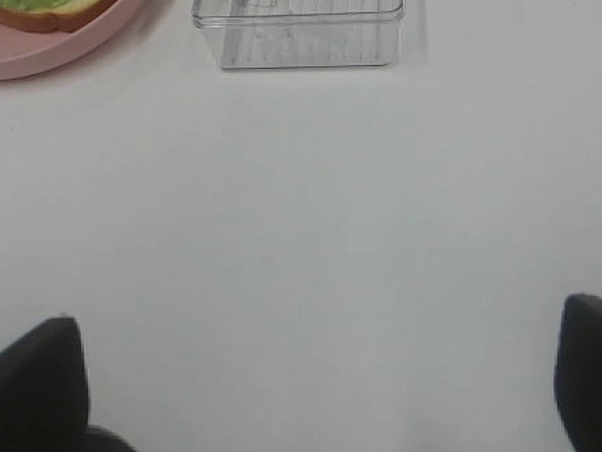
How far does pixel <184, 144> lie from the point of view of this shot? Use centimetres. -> About 41.9 cm.
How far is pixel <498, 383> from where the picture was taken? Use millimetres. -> About 323 mm.
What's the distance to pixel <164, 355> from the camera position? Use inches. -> About 13.8 in.
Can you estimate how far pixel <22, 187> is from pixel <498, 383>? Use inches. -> About 11.6 in.
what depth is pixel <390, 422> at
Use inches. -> About 12.6 in.
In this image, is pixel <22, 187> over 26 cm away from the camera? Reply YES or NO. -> YES.
